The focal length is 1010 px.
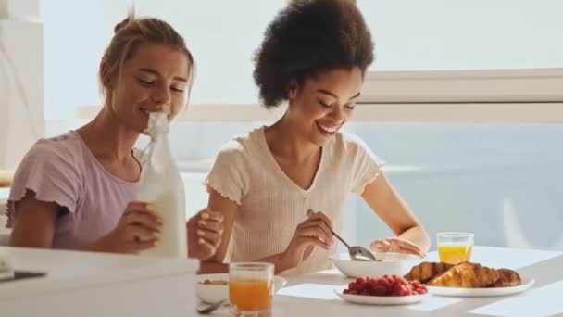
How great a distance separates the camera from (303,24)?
288cm

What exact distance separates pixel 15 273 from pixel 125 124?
4.33 feet

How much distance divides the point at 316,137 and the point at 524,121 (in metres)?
1.33

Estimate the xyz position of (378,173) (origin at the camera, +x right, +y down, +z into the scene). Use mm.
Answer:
(296, 47, 3098)

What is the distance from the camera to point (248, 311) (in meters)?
1.77

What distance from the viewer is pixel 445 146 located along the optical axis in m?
4.32

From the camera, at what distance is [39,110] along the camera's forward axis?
4.37 m

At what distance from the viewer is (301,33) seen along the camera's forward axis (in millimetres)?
2881

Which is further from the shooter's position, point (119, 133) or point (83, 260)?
point (119, 133)

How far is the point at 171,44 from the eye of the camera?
7.95 ft

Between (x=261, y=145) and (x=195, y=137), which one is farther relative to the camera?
(x=195, y=137)

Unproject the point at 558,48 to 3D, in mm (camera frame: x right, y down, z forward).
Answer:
(1057, -418, 3852)

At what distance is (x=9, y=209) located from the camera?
7.46 ft

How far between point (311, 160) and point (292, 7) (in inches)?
17.6

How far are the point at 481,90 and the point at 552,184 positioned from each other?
0.56 m

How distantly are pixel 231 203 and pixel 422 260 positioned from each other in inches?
21.5

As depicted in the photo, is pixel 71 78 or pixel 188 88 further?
pixel 71 78

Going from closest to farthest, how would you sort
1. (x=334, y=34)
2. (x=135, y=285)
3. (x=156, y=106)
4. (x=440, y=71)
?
1. (x=135, y=285)
2. (x=156, y=106)
3. (x=334, y=34)
4. (x=440, y=71)

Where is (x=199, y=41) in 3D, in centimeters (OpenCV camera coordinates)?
(-36, -52, 450)

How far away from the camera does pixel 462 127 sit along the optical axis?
14.0 ft

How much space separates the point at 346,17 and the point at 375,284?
1069 mm

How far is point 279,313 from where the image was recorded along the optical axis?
1889 mm

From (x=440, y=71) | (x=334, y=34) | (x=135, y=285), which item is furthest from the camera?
(x=440, y=71)
